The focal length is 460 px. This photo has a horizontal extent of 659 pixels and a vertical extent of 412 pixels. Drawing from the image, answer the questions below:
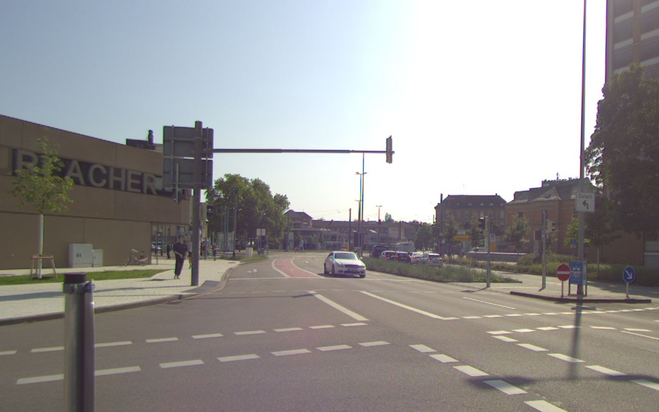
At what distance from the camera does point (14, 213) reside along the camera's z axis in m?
25.2

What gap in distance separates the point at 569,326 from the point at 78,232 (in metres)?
27.6

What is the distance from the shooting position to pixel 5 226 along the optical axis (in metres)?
24.9

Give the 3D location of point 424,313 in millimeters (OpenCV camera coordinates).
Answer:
(2098, 2294, 9891)

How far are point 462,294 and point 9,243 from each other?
23113mm

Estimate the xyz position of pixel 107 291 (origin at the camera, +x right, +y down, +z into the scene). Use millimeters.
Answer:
(-6398, 2391, 13773)

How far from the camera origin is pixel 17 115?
25670mm

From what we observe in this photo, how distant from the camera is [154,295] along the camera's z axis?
1270 centimetres

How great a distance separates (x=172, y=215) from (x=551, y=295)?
27.1 meters

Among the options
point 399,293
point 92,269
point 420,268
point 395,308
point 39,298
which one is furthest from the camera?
point 420,268

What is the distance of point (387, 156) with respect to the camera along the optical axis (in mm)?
20509

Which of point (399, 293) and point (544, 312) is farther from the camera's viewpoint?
point (399, 293)

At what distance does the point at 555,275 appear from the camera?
1552 centimetres

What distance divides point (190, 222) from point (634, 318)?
596 inches

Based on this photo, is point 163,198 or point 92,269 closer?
point 92,269

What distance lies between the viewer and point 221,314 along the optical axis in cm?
942

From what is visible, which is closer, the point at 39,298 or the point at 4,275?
the point at 39,298

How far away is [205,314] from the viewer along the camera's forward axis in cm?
938

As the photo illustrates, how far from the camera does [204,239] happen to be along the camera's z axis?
176ft

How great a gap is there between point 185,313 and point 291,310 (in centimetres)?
219

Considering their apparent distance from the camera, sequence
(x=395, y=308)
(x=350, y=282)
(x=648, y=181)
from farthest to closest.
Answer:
(x=648, y=181) → (x=350, y=282) → (x=395, y=308)

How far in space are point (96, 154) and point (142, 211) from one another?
4637mm

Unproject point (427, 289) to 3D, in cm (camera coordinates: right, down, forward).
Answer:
(354, 288, 1617)
